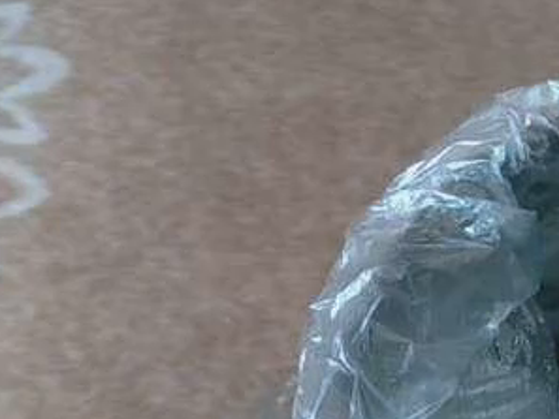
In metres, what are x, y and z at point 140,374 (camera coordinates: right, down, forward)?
(-0.081, 0.097, 0.422)

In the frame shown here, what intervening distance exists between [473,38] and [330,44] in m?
0.110

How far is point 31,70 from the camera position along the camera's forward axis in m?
0.513

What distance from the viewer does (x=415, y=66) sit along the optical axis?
556 mm

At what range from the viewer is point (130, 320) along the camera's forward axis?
1.433ft

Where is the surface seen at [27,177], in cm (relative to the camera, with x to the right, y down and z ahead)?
(-16.1, -2.0, 47.3)

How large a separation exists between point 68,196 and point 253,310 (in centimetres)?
13.9

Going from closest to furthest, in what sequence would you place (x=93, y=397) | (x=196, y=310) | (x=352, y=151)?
1. (x=93, y=397)
2. (x=196, y=310)
3. (x=352, y=151)

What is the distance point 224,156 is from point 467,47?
207 millimetres

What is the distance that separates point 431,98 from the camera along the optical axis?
1.786 ft

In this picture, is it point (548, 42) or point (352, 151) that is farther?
point (548, 42)

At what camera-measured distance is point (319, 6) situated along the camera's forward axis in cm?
57.2

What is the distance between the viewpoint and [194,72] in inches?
20.86

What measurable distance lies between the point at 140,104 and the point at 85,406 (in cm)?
21.0

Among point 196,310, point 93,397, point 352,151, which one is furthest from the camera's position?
point 352,151

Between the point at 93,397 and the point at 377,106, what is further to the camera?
the point at 377,106

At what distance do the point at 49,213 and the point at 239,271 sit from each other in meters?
0.125

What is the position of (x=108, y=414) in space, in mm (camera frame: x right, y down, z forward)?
(-98, 117, 408)

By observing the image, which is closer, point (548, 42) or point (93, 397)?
point (93, 397)

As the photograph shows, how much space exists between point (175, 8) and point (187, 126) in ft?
0.332

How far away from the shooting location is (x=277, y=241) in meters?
0.475

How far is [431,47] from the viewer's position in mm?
566

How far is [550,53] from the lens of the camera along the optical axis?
578mm
